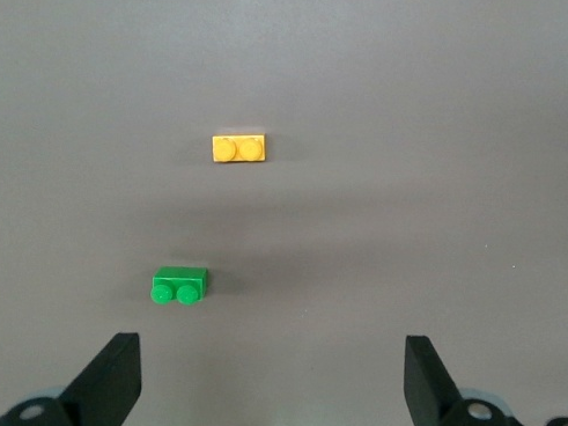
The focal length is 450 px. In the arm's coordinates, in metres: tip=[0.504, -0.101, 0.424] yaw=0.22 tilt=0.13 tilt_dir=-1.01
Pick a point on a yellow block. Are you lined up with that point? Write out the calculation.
Yellow block: at (228, 147)
Where the gripper would land: (280, 153)
Offset right in the picture ≈ -0.061 m
Offset up in the picture ≈ 0.016 m
Picture right, in the arm's axes = (cos(yaw), sin(yaw)) = (cos(0.22), sin(0.22)) = (0.976, 0.218)
Picture up, in the arm's axes = (-sin(yaw), cos(yaw)) = (-0.218, 0.976)
Move = offset right · picture right + offset up · picture up = -0.061 · (0.976, 0.218) + 0.016 · (-0.218, 0.976) = (-0.063, 0.002) m
Goal = tip + move = (0.504, -0.101) + (-0.063, 0.002) = (0.441, -0.099) m
Length of the move = √((-0.063)² + 0.002²) = 0.063 m
Lined up (within 0.02 m)? 0.063 ≥ 0.02, so no
